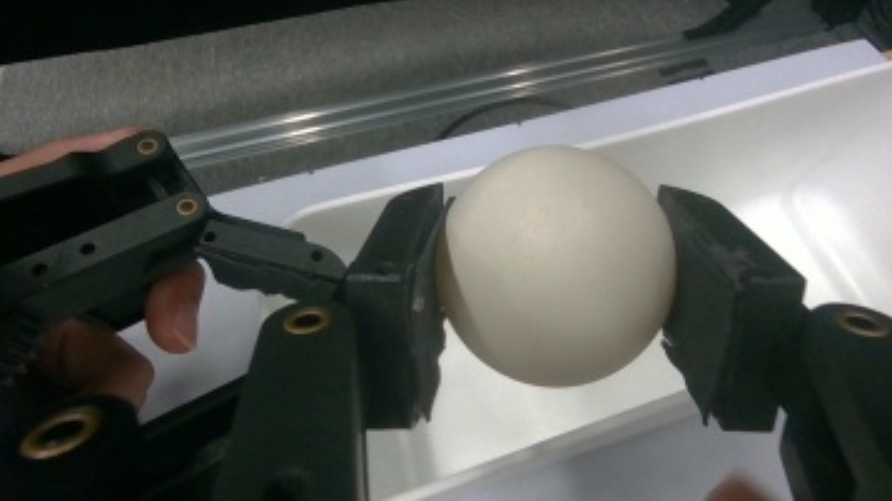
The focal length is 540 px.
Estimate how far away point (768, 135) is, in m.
0.237
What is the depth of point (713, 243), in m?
0.079
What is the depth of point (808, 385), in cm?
6.7
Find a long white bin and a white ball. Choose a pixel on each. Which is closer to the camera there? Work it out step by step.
Long white bin: pixel (843, 153), depth ~ 26.5 cm
White ball: pixel (559, 265), depth ~ 7.9 cm
Compare the depths: 7.9 < 26.5
Closer: white ball
